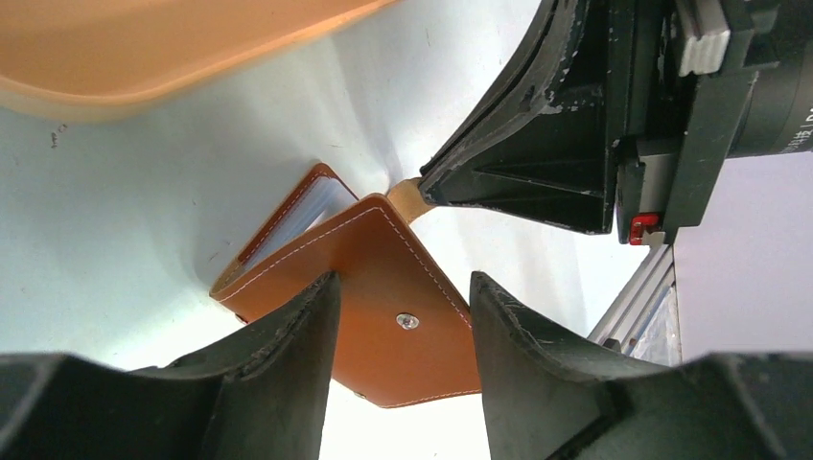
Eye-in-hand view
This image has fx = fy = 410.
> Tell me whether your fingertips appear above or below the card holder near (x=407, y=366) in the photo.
above
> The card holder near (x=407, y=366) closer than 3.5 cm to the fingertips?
no
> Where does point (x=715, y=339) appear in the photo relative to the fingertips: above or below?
below
